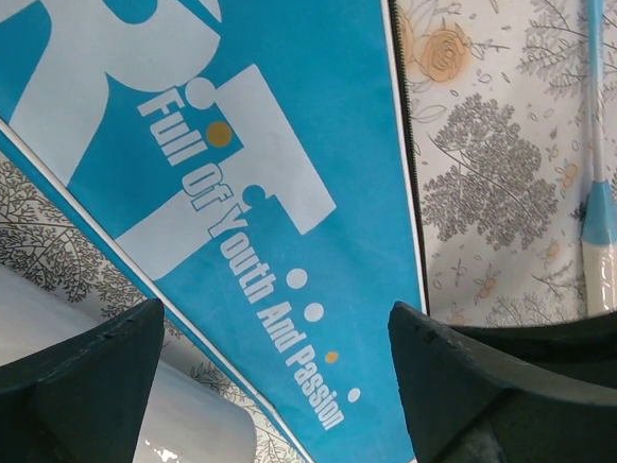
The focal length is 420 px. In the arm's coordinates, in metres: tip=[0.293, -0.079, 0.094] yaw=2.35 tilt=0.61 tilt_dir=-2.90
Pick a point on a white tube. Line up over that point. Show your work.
White tube: pixel (195, 450)
Going straight down, the gripper lands at: (229, 249)
Error right in the image ≈ -0.028 m
Error up in the image ≈ -0.086 m
Image right, in the arm's axes = (cos(yaw), sin(yaw)) = (cos(2.35), sin(2.35)) = (-0.703, 0.711)
Image up, in the arm's axes = (-sin(yaw), cos(yaw)) = (-0.711, -0.703)
Move = error right × image right + error up × image up = -0.028 × (-0.703, 0.711) + (-0.086) × (-0.711, -0.703) = (0.081, 0.041) m
Goal = tip + move = (0.293, -0.079) + (0.081, 0.041) = (0.374, -0.038) m
Length of the move = √(0.081² + 0.041²) = 0.091 m
Lined up before the move (within 0.02 m)? 0.091 ≥ 0.02, so no
